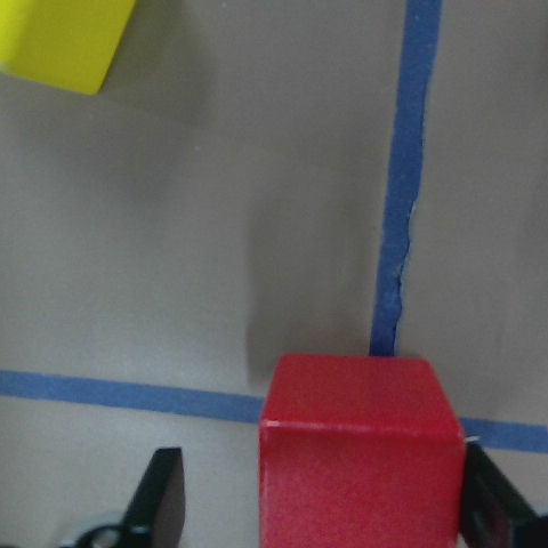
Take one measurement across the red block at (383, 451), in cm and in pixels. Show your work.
Real size: about 5.0 cm
Edge pixels: (259, 451), (465, 451)
Apparent size = 465 - 259 = 206 px
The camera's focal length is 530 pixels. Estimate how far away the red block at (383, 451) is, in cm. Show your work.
Distance = focal length * real size / apparent size = 530 * 5.0 / 206 = 12.9 cm
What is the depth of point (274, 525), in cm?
13.6
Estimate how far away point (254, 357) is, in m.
0.180
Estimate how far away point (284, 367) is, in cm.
16.6
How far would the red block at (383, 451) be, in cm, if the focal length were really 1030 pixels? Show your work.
Distance = focal length * real size / apparent size = 1030 * 5.0 / 206 = 25.0 cm
